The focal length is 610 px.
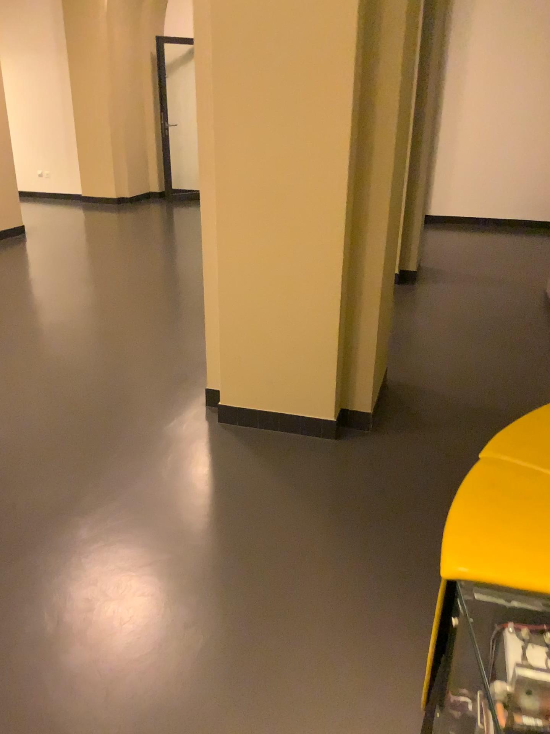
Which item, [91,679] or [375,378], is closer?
[91,679]

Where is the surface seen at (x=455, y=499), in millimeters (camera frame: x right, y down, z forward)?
(436, 336, 1461)

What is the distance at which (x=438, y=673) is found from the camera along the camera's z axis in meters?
1.32

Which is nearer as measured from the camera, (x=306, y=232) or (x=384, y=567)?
(x=384, y=567)

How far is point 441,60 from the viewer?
15.1 ft

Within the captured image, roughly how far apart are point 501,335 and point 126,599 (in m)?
3.02

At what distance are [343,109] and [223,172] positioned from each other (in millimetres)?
548

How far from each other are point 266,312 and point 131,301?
2.12 metres

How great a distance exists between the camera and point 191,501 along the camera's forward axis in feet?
7.43

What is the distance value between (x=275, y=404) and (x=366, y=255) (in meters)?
0.77

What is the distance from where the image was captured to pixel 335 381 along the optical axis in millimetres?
2615

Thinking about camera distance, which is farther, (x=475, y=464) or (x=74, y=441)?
(x=74, y=441)

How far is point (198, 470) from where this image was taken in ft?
8.09

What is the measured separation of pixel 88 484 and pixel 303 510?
84 cm

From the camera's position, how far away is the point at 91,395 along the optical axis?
3.07m

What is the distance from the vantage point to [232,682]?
1.55 meters

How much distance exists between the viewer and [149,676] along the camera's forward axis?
5.14 ft

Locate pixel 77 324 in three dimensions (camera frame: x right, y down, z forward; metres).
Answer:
(-1.29, -0.23, 4.00)

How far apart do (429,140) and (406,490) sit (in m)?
3.32

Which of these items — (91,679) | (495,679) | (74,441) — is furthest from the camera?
(74,441)

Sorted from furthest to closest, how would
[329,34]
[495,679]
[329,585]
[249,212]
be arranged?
[249,212] > [329,34] > [329,585] > [495,679]

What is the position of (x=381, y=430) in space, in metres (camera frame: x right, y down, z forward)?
(0.49, 0.32, 2.77)

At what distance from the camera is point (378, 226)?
2.41m
